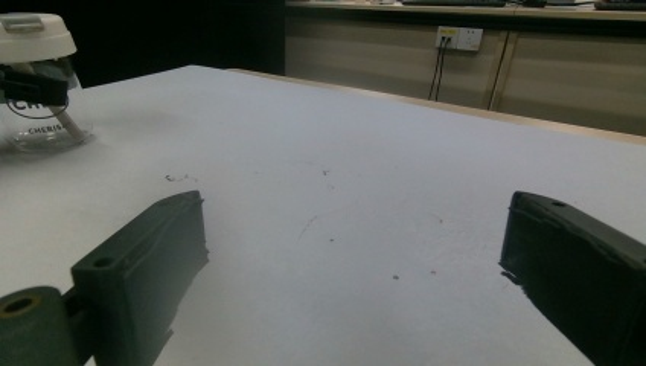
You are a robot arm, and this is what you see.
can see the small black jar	no
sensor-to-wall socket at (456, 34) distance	131.4 cm
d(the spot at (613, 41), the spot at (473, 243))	135.6 cm
